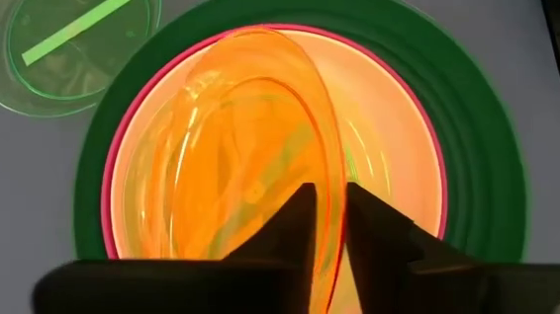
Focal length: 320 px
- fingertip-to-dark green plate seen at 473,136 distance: 12.3 centimetres.
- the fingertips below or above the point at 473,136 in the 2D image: Below.
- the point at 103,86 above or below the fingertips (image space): Above.
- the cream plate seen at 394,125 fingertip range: 9.6 centimetres.
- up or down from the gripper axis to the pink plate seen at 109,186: Down.
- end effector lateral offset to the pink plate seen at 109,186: Left by 12.2 centimetres.
